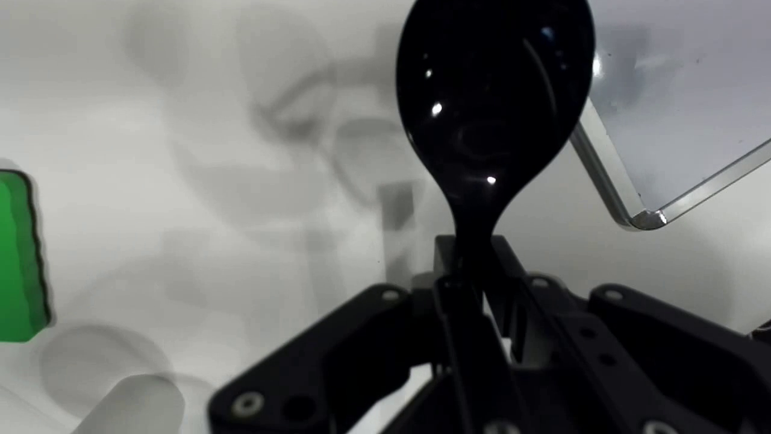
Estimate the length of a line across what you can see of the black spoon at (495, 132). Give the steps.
True size ~ 5.1 cm
Endpoints: (407, 132), (571, 132)
Size in pixels = 571 - 407 = 164 px
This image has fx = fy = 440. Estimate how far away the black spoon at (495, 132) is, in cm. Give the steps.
Depth = focal length * true size / size in pixels = 440 * 5.1 / 164 = 13.7 cm
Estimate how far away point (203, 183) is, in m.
0.26
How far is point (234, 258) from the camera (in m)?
0.28
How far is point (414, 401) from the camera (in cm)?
8.8
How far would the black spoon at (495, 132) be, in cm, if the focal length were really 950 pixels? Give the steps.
Depth = focal length * true size / size in pixels = 950 * 5.1 / 164 = 29.5 cm
